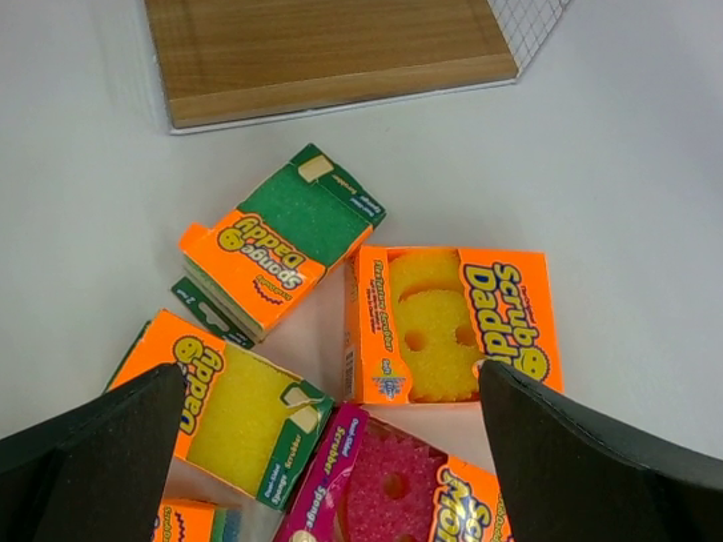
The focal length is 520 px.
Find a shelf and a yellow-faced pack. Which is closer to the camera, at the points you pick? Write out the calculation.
Shelf: pixel (320, 43), depth ≈ 41.7 cm
Yellow-faced pack: pixel (453, 322), depth ≈ 33.8 cm
Comparison: 33.8 < 41.7
Answer: yellow-faced pack
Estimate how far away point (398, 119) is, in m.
0.422
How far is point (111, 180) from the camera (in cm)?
37.2
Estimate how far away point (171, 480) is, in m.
0.323
